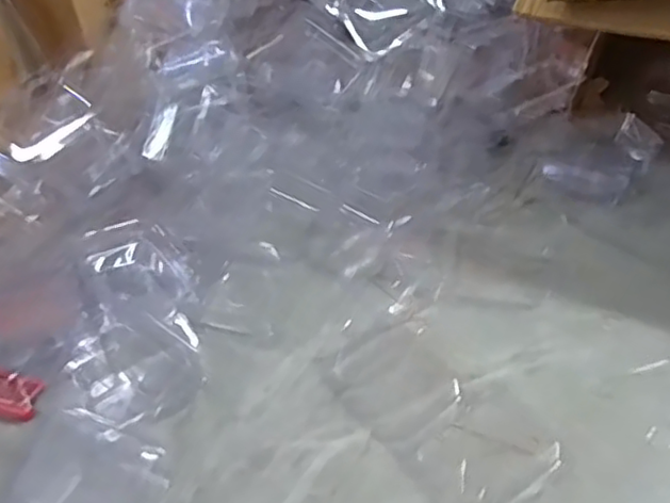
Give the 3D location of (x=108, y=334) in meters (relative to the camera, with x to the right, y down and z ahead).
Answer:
(-0.167, 0.058, 0.510)

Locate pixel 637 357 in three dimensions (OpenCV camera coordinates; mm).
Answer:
(214, 72, 496)

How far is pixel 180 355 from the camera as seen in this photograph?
51.3 cm

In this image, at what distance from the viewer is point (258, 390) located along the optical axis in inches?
19.51

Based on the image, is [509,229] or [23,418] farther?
[509,229]

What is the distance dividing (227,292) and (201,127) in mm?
151

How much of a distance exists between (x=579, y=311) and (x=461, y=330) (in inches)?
3.70

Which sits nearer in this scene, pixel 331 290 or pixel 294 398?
pixel 294 398

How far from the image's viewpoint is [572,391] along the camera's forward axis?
48.2 cm

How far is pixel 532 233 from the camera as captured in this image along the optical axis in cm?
58.5

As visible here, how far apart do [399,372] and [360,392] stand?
0.104ft

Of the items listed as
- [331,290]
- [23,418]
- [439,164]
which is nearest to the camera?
[23,418]

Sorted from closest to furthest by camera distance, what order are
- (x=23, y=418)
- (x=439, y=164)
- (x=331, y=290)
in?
(x=23, y=418), (x=331, y=290), (x=439, y=164)

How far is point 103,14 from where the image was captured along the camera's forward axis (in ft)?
1.991

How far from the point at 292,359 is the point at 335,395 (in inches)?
1.73

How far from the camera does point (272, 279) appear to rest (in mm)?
558

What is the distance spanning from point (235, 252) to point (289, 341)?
0.094m

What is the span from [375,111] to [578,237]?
22.3 centimetres

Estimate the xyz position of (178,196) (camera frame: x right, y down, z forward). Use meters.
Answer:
(-0.133, -0.049, 0.575)

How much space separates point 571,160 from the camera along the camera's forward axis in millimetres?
637

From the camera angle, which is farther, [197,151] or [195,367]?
[197,151]

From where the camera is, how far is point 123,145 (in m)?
0.581

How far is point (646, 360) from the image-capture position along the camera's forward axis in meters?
0.494
